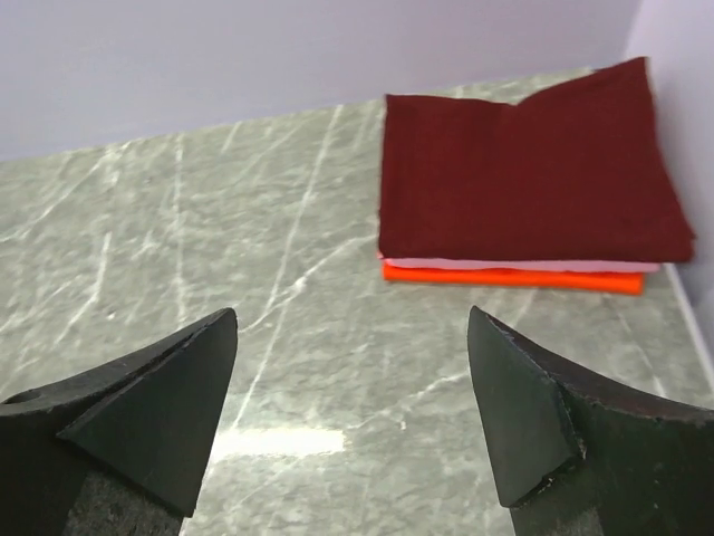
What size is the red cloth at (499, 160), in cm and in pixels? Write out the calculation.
Physical size ≈ 26.1 cm
Edges: (383, 160), (661, 160)
Size in the image = 661 - 383 = 278 px
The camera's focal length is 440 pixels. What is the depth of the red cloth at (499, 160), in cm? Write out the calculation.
Distance from the camera = focal length × physical size / size in the image = 440 × 26.1 / 278 = 41.3 cm
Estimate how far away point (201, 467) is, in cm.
11.9
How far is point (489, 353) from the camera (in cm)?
12.3
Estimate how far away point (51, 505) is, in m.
0.07
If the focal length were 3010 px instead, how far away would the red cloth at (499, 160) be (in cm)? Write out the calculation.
Distance from the camera = focal length × physical size / size in the image = 3010 × 26.1 / 278 = 282.6 cm
